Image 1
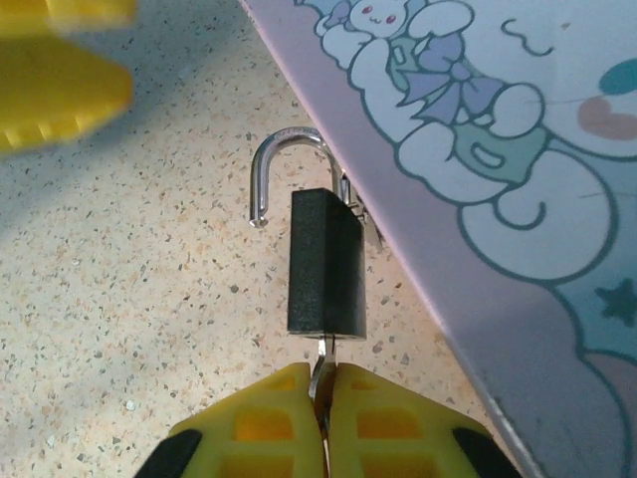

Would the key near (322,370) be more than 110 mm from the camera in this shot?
No.
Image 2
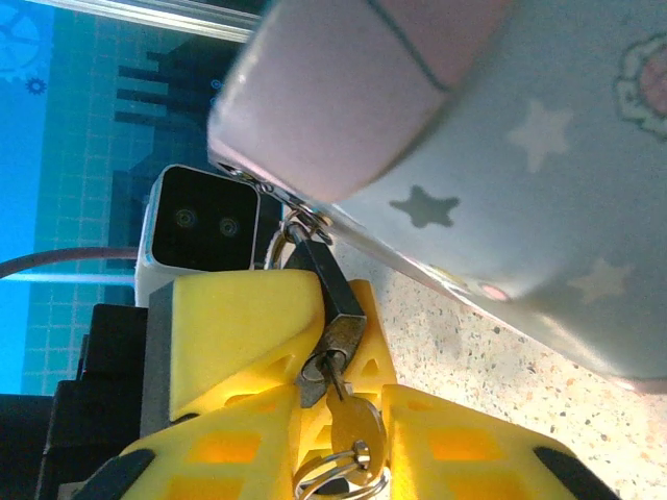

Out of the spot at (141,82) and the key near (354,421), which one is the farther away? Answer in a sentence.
Comparing how far the spot at (141,82) and the key near (354,421) are from the camera, the farther is the spot at (141,82).
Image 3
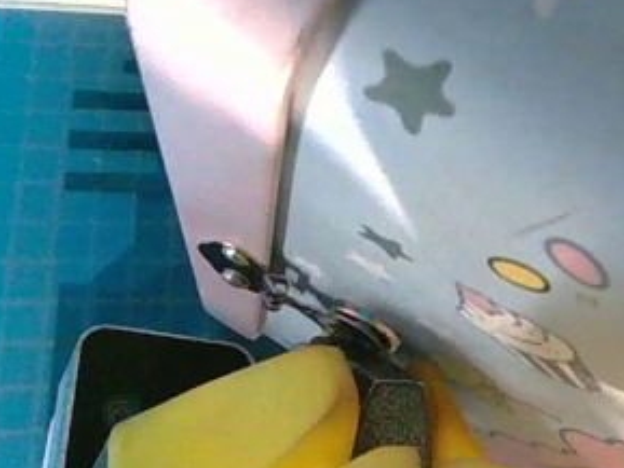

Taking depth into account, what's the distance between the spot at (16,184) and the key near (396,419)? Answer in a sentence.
The distance separating the spot at (16,184) and the key near (396,419) is roughly 783 mm.
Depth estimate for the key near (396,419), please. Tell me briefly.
The key near (396,419) is at a depth of 112 mm.
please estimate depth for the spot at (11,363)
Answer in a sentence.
The distance between the lens and the spot at (11,363) is 787 mm.
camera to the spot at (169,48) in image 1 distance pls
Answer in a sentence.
The distance from the camera to the spot at (169,48) in image 1 is 236 mm.
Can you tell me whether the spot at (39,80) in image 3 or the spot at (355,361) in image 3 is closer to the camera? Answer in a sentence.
Comparing the spot at (39,80) in image 3 with the spot at (355,361) in image 3, the nearer to the camera is the spot at (355,361) in image 3.
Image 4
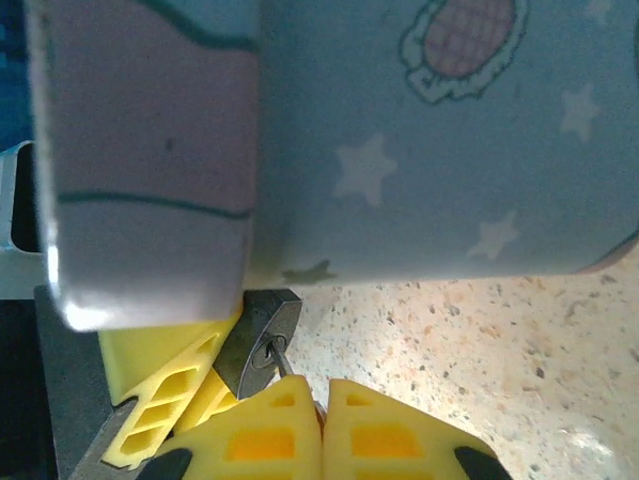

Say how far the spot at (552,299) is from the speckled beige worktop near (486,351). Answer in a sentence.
Taking depth into account, the spot at (552,299) and the speckled beige worktop near (486,351) are 24 mm apart.
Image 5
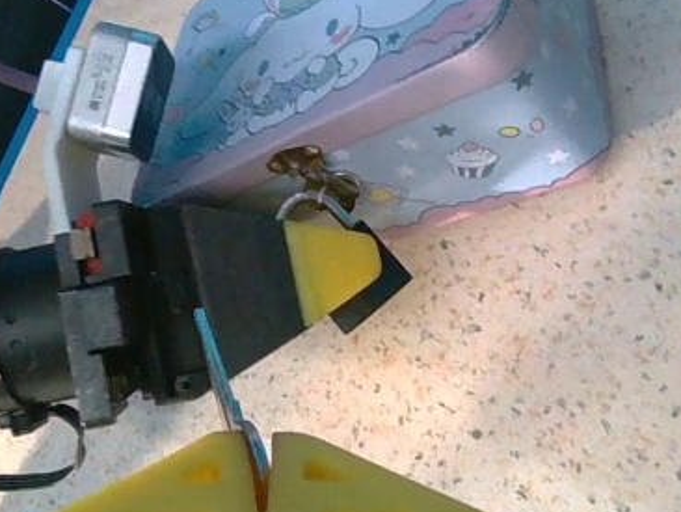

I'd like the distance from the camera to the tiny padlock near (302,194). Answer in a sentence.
In camera coordinates, the tiny padlock near (302,194) has a depth of 256 mm.
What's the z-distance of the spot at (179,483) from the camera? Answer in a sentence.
The estimated depth of the spot at (179,483) from the camera is 78 mm.
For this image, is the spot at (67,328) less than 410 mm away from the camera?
Yes.
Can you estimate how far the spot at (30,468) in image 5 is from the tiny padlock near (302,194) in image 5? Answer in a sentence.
The distance of the tiny padlock near (302,194) in image 5 from the spot at (30,468) in image 5 is about 294 mm.
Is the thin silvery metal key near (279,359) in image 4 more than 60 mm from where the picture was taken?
Yes.
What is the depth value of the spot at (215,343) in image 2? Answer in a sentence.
The depth at the spot at (215,343) in image 2 is 85 mm.
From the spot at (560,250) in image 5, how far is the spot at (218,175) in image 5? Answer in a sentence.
distance from the spot at (560,250) in image 5 to the spot at (218,175) in image 5 is roughly 125 mm
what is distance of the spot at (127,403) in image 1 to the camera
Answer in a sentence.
In camera coordinates, the spot at (127,403) in image 1 has a depth of 157 mm.
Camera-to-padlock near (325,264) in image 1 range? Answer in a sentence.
The distance between the camera and the padlock near (325,264) in image 1 comes out to 77 mm.
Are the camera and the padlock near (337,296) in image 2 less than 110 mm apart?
Yes.
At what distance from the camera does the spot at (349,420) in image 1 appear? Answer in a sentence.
The distance between the lens and the spot at (349,420) in image 1 is 67 mm.
